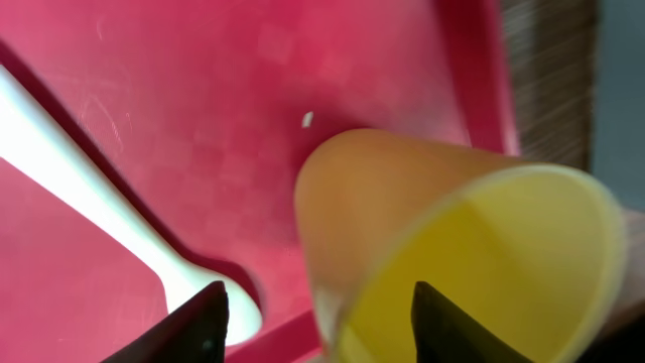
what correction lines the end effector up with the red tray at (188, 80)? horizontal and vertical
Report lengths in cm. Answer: left by 4.6 centimeters, up by 5.4 centimeters
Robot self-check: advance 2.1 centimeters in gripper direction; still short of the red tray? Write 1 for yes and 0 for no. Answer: 1
